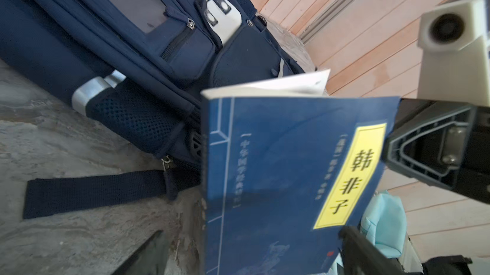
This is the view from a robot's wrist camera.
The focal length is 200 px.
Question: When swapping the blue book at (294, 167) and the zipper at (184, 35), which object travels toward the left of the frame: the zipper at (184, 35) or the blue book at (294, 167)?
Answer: The blue book.

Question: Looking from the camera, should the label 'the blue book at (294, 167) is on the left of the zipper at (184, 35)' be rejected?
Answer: Yes.

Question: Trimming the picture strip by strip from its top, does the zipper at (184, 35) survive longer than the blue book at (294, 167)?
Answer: No.

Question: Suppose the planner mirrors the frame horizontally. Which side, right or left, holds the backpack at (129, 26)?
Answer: Right.

